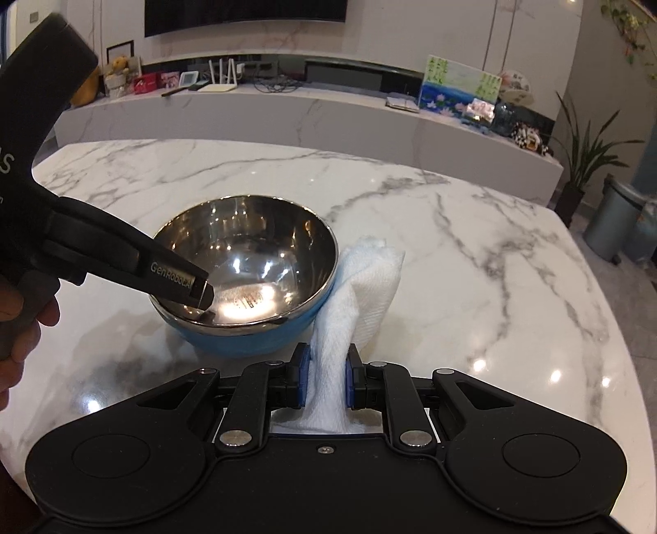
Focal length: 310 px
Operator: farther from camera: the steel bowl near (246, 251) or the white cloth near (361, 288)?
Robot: the steel bowl
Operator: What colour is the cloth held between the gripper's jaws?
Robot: The cloth is white.
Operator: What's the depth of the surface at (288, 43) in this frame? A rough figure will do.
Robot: 123 cm
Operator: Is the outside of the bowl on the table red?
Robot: No, it is blue.
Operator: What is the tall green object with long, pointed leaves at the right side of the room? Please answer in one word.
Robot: Plant
